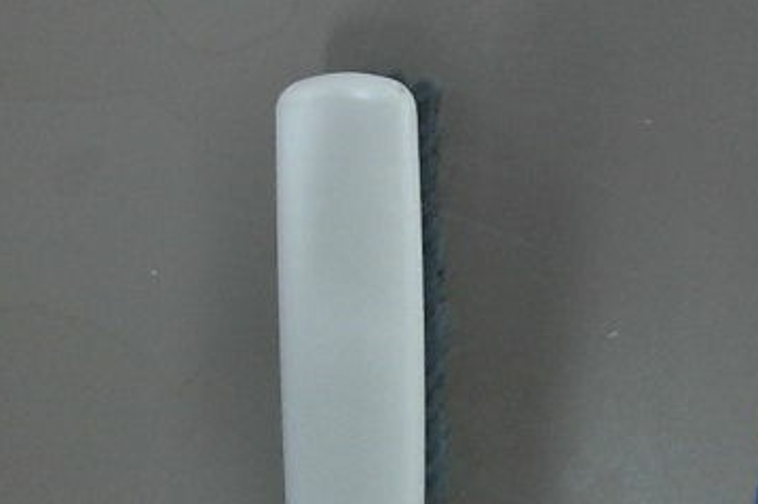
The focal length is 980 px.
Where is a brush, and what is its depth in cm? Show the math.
Location: (349, 378)
Opposite edges: (279, 373), (423, 371)
Size in pixels = sqrt((423 - 279)^2 + (373 - 371)^2) = 144 px
Physical size: about 4.1 cm
Distance from the camera = focal length * physical size / size in pixels = 980 * 4.1 / 144 = 27.9 cm
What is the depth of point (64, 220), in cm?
32.0
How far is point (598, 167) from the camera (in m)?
0.302
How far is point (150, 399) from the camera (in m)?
0.320
